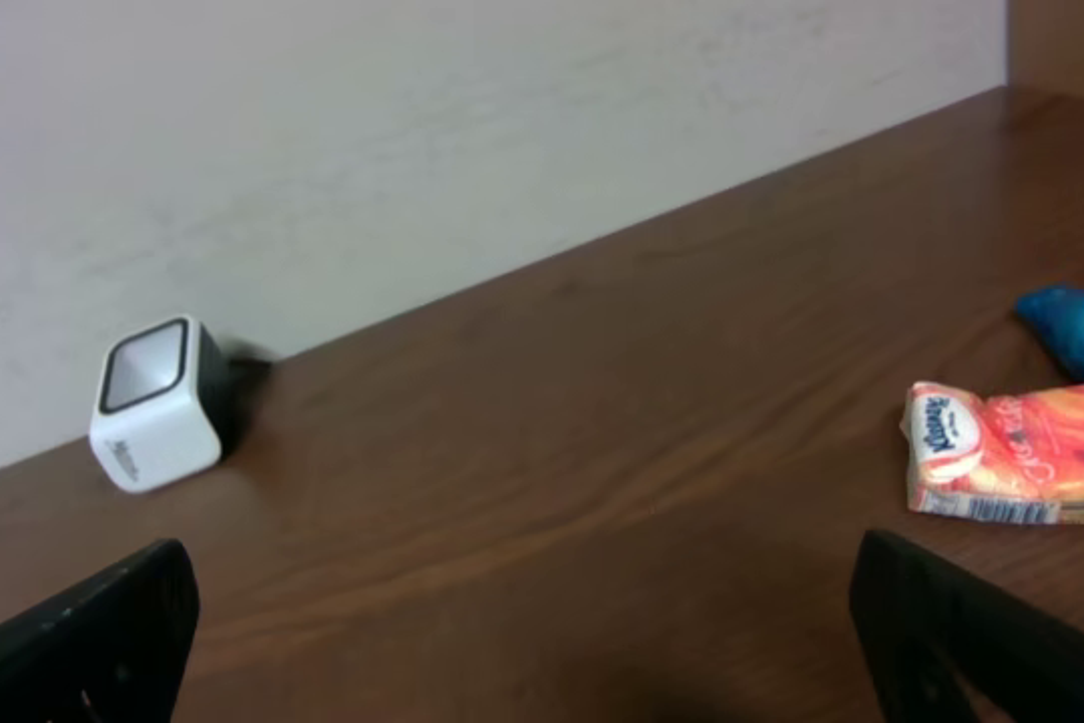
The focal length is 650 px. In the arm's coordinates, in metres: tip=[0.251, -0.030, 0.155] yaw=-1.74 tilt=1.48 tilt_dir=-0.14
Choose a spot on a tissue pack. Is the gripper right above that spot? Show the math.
Tissue pack: pixel (1020, 456)
Spot straight below the gripper: below the image
Gap right in the image ≈ 0.156 m
Gap up in the image ≈ 0.134 m
Image right, in the arm's axes = (cos(yaw), sin(yaw)) = (cos(-1.74), sin(-1.74)) = (-0.168, -0.986)
Image up, in the arm's axes = (-sin(yaw), cos(yaw)) = (0.986, -0.168)
Move = gap right * image right + gap up * image up = 0.156 * (-0.168, -0.986) + 0.134 * (0.986, -0.168) = (0.106, -0.176) m
Target = tip + move = (0.251, -0.030) + (0.106, -0.176) = (0.357, -0.206) m
Length of the move = sqrt(0.106^2 + (-0.176)^2) = 0.205 m
Lined up (within 0.02 m)? 0.205 >= 0.02, so no
